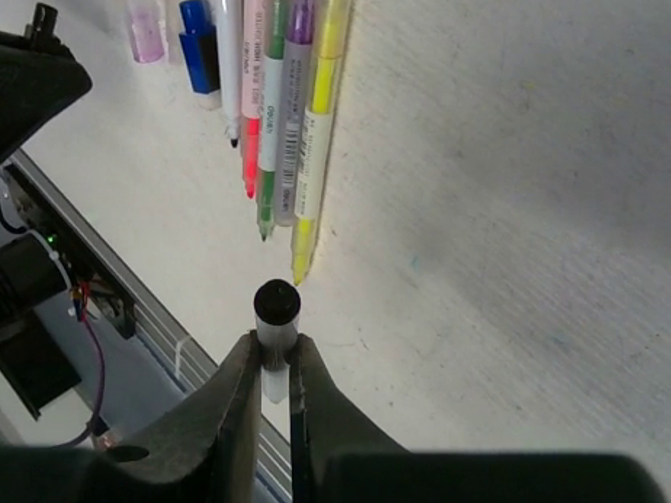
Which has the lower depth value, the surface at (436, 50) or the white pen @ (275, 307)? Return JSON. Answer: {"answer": "white pen @ (275, 307)"}
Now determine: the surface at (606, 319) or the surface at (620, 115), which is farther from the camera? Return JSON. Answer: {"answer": "surface at (606, 319)"}
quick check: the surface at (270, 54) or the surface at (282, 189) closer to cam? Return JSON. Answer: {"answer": "surface at (270, 54)"}
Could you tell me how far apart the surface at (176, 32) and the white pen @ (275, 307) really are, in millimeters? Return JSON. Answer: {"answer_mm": 161}
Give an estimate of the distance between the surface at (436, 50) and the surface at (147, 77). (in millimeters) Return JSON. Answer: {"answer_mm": 168}
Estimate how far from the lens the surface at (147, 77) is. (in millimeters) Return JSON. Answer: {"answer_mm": 277}
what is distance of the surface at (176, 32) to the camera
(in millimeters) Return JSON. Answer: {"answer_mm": 237}
